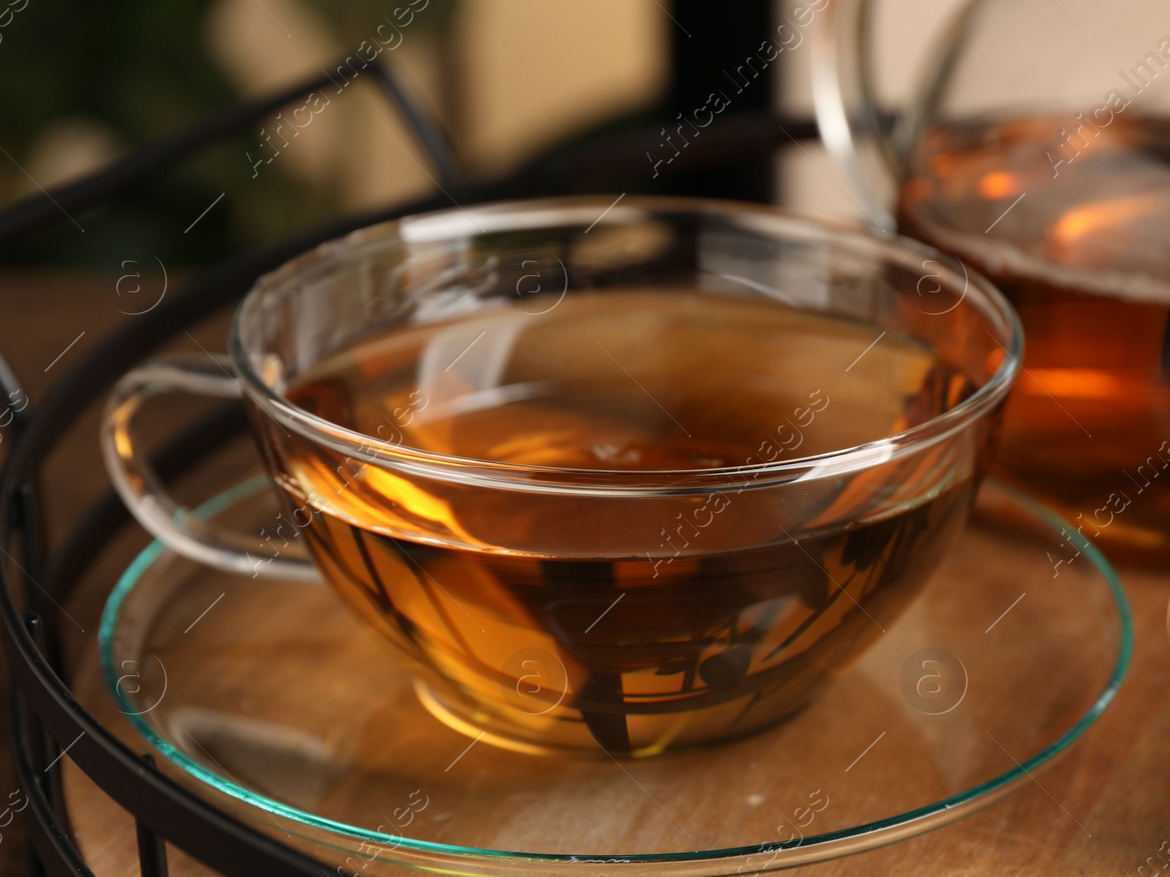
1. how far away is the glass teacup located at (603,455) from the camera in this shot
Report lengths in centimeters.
33.8 cm
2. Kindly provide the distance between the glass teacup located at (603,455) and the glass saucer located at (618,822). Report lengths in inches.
2.2 in
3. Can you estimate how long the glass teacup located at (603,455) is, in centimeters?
12.0 cm
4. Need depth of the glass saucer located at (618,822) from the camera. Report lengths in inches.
12.1 in
